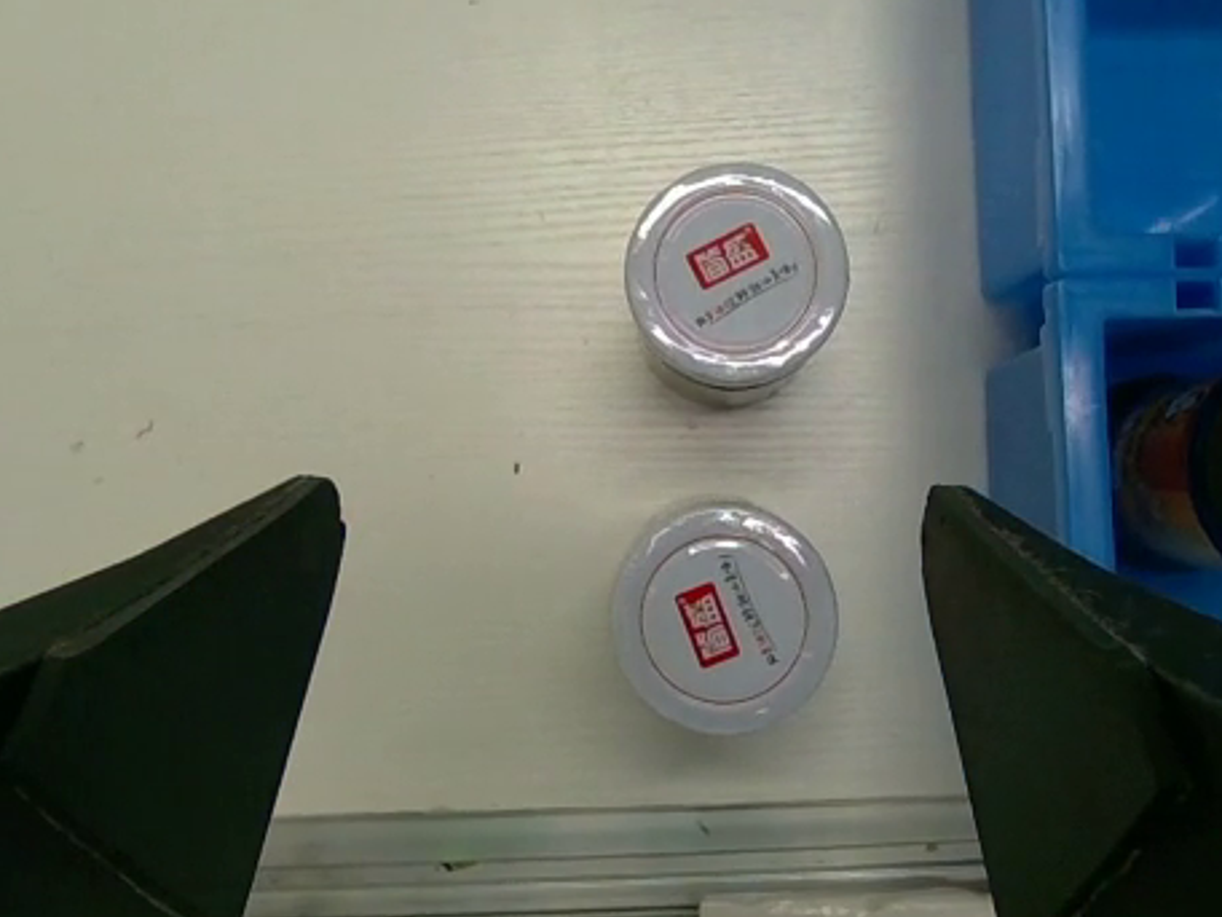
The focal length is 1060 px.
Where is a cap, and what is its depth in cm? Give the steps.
Position in the image: (722, 604)
Edge pixels: (726, 505), (726, 733)
Apparent size = 733 - 505 = 228 px
True size: about 5.9 cm
Distance = focal length * true size / apparent size = 1060 * 5.9 / 228 = 27.4 cm
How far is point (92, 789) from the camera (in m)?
0.09
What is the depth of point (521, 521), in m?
0.38
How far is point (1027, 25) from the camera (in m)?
0.29
